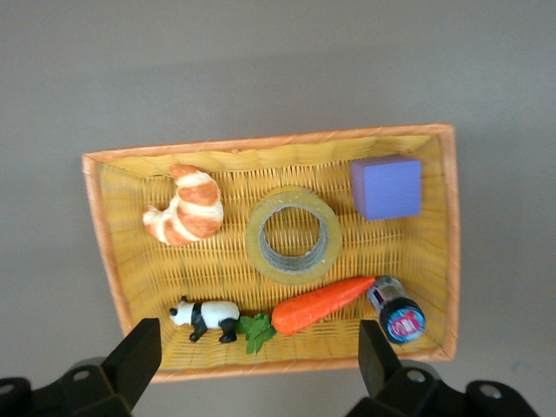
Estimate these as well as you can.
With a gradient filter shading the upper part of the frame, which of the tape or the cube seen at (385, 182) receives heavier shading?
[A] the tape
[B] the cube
B
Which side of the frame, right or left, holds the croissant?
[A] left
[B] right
A
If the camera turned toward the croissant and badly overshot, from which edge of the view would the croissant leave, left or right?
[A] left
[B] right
B
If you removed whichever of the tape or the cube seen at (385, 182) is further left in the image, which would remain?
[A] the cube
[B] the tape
A
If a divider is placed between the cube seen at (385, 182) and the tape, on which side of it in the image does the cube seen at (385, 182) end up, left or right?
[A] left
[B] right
B
